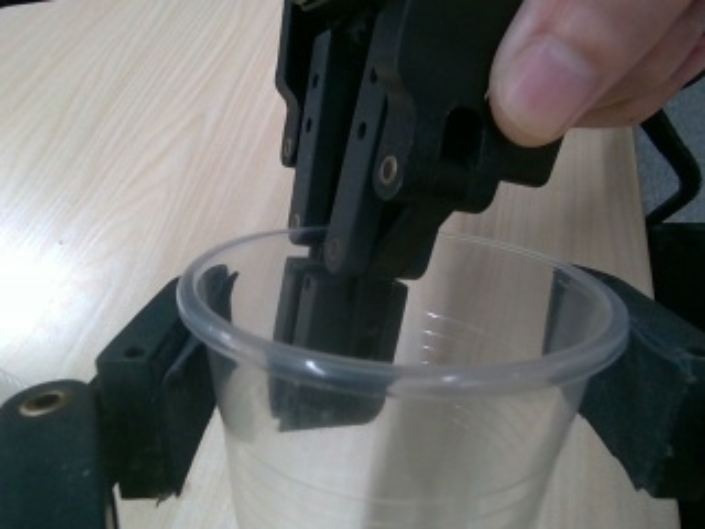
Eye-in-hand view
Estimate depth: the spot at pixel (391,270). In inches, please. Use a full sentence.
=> The spot at pixel (391,270) sits 3.9 in from the camera.
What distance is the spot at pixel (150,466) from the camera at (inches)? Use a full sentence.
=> The estimated depth of the spot at pixel (150,466) from the camera is 2.7 in.
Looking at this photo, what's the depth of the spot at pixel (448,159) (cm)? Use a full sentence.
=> The spot at pixel (448,159) has a depth from the camera of 8.5 cm.
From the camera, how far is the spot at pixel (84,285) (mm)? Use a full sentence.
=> In this image, the depth of the spot at pixel (84,285) is roughly 233 mm.
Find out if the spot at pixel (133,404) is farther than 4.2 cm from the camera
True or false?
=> true
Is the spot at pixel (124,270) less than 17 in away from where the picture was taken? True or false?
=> true
